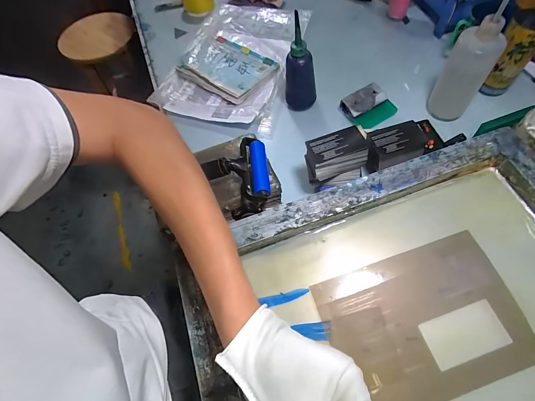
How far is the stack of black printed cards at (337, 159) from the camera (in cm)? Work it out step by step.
Opposite edges: (306, 165), (368, 143)
True size ≈ 11.0 cm
Size in pixels = √((368 − 306)² + (165 − 143)²) = 66 px
Focal length ≈ 270 px
Distance = focal length × true size ÷ size in pixels = 270 × 11.0 ÷ 66 = 45.0 cm
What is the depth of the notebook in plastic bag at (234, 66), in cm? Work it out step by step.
Opposite edges: (176, 70), (279, 65)
True size ≈ 24.5 cm
Size in pixels = √((279 − 176)² + (70 − 65)²) = 103 px
Distance = focal length × true size ÷ size in pixels = 270 × 24.5 ÷ 103 = 64.2 cm
